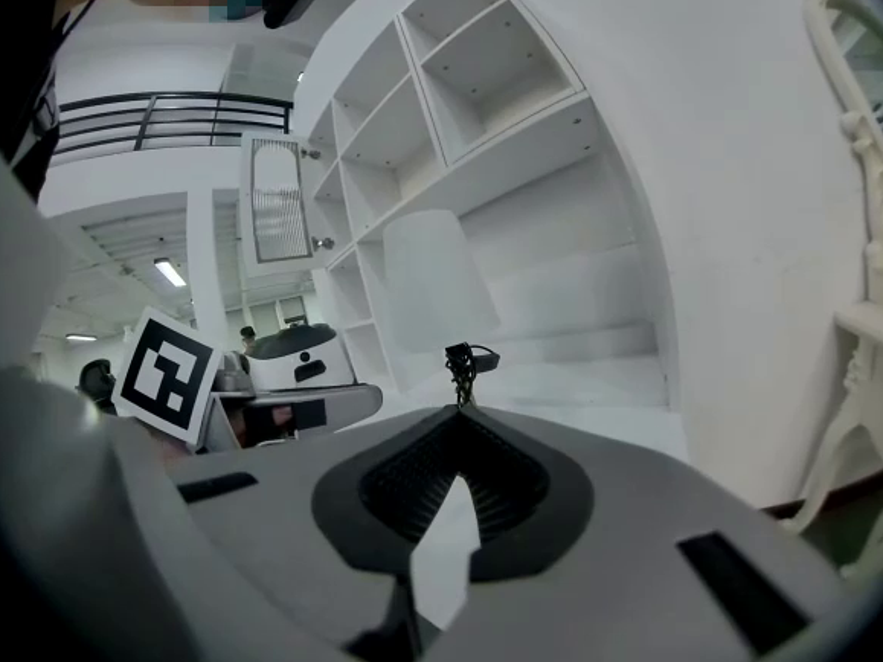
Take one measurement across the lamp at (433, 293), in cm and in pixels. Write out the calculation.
Physical size ≈ 25.8 cm
Edges: (403, 217), (471, 387)
Size in pixels = √((471 - 403)² + (387 - 217)²) = 183 px
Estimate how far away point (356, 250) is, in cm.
69.4
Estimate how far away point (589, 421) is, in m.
0.342
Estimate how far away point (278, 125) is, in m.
1.854
